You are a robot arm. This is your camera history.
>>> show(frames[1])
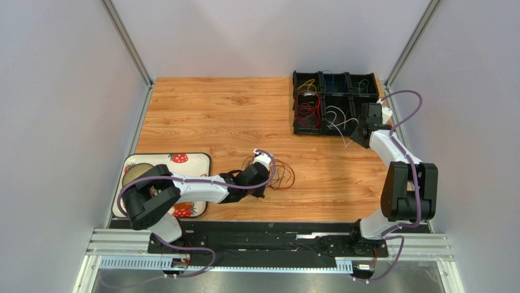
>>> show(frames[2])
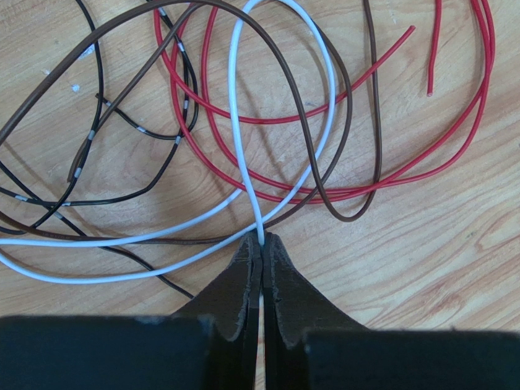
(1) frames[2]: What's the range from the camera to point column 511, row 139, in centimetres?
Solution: That's 16.4 centimetres.
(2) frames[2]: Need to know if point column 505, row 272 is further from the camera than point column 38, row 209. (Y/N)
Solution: Y
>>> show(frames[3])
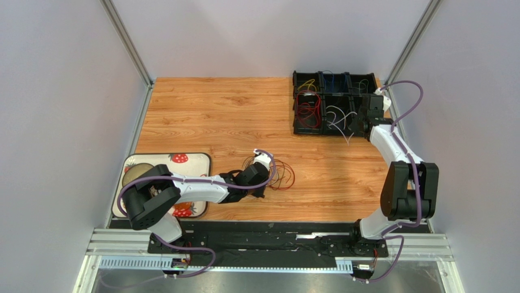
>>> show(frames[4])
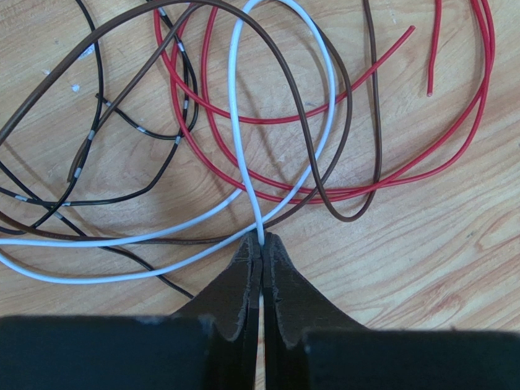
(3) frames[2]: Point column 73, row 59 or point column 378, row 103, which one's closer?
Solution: Point column 73, row 59 is closer.
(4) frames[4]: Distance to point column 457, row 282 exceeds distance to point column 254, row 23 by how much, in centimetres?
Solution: Around 3.6 centimetres, I think.
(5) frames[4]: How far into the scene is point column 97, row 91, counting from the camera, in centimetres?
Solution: Looks like 13.7 centimetres.
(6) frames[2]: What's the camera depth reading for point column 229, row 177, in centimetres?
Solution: It's about 14.6 centimetres away.
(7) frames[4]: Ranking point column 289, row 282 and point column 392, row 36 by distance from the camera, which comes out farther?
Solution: Point column 392, row 36 is the more distant one.
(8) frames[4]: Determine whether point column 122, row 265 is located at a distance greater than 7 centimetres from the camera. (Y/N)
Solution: Y
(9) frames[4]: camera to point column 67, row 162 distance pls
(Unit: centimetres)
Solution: It's about 13.9 centimetres away.
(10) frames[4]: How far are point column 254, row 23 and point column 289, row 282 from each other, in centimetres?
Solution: About 8.6 centimetres.
